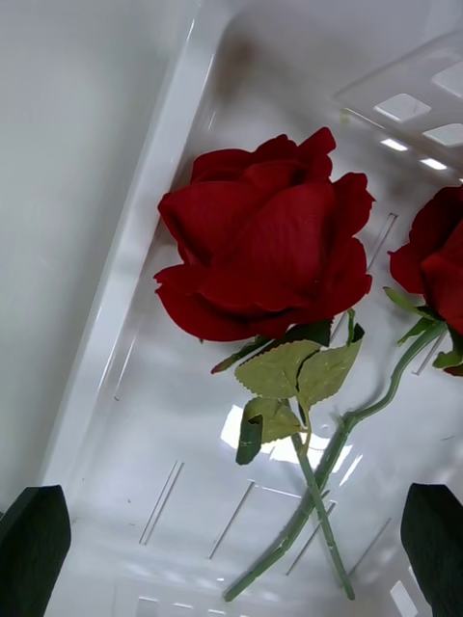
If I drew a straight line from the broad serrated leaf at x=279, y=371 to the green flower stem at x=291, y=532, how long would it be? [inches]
6.6 inches
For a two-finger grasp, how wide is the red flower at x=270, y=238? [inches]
2.5 inches
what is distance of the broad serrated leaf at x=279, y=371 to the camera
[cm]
14.9 centimeters
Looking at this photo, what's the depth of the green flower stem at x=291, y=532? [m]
0.254 meters
